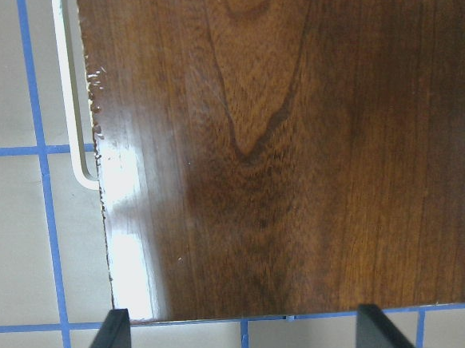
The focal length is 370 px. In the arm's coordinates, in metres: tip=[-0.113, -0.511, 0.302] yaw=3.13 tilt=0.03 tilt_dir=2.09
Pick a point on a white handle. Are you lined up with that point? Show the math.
White handle: pixel (87, 180)
Spot straight below the gripper: (228, 244)
Error right in the picture: about -0.111 m
Error up in the picture: about 0.041 m
Picture right, in the arm's axes = (cos(yaw), sin(yaw)) = (cos(3.13), sin(3.13)) = (-1.000, 0.012)
Picture up, in the arm's axes = (-sin(yaw), cos(yaw)) = (-0.012, -1.000)
Move = error right * picture right + error up * picture up = -0.111 * (-1.000, 0.012) + 0.041 * (-0.012, -1.000) = (0.111, -0.042) m
Goal = tip + move = (-0.113, -0.511) + (0.111, -0.042) = (-0.002, -0.553) m
Length of the move = sqrt(0.111^2 + (-0.042)^2) = 0.119 m
Lined up (within 0.02 m)? 0.119 >= 0.02, so no
